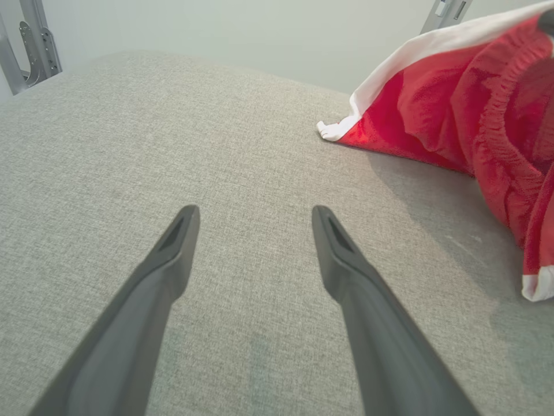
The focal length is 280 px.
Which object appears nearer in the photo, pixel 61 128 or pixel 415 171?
pixel 61 128

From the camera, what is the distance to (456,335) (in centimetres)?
17.7

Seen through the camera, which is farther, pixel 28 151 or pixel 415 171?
pixel 415 171

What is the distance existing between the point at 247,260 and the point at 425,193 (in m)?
0.17

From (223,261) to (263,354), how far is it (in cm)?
5.6

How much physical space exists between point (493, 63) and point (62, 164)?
0.30 m

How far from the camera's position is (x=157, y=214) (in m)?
0.18

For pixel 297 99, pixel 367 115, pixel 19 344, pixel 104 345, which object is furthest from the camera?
pixel 297 99

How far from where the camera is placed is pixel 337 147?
28.1 cm

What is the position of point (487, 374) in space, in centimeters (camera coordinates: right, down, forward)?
(11.8, 9.3, 16.7)

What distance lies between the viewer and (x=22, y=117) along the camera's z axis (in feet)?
0.71

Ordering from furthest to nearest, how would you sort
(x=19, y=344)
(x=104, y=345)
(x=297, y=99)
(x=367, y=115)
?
(x=297, y=99)
(x=367, y=115)
(x=19, y=344)
(x=104, y=345)

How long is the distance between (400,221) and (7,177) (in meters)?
0.29

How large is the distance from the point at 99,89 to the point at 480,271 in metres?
0.37

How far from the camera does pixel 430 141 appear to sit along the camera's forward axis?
250 millimetres

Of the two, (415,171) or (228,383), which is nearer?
(228,383)

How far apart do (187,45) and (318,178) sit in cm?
60.0

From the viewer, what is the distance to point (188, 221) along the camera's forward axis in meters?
0.10

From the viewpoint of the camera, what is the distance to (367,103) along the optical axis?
0.26 m

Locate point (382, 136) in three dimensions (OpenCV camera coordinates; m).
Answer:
(0.098, -0.066, 0.272)

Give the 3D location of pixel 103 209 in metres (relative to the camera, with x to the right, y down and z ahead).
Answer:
(-0.114, 0.001, 0.175)

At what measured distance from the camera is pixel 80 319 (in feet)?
0.44

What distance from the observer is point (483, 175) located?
22.7 cm
